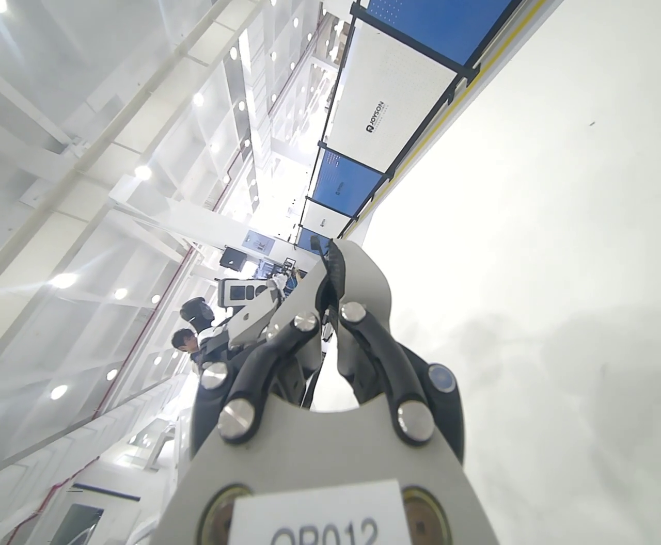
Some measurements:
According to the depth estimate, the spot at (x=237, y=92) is 433 cm from the camera.
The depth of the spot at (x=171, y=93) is 321 cm.
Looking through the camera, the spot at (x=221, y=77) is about 389 cm away.
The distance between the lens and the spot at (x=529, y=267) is 18 cm.
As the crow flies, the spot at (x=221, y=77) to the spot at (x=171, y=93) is 106 cm.
